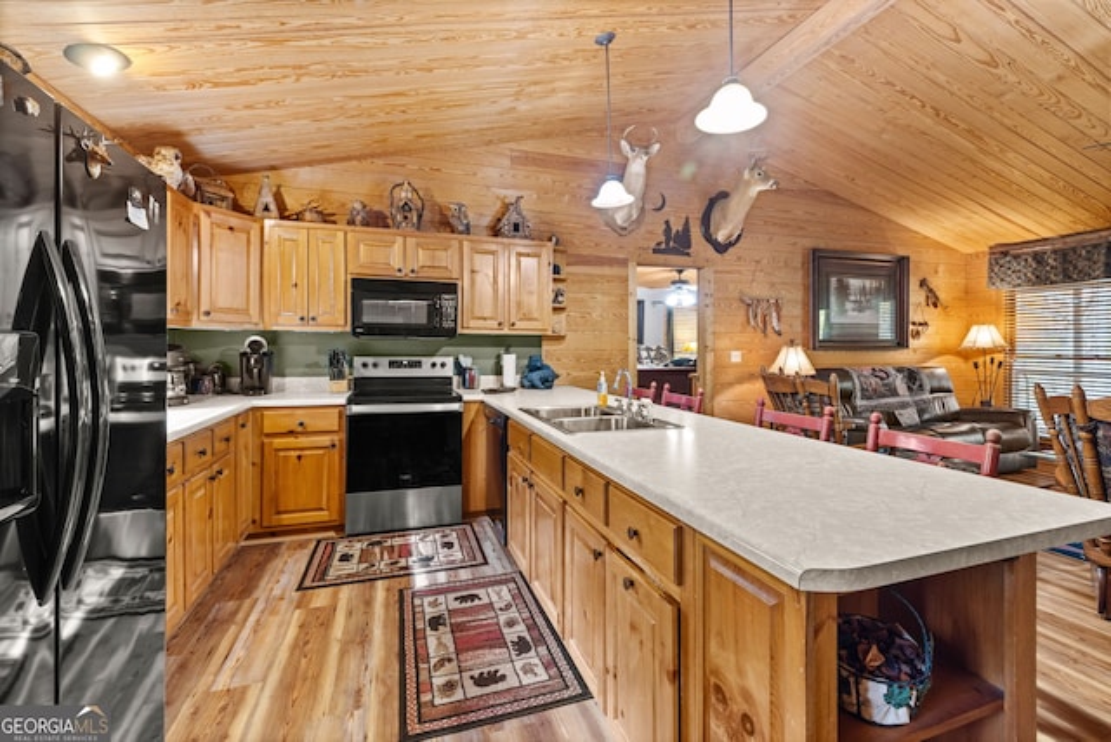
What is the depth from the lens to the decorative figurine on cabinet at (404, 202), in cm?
382.0
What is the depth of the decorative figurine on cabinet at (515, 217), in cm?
407.4
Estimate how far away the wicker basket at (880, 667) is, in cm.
97.5
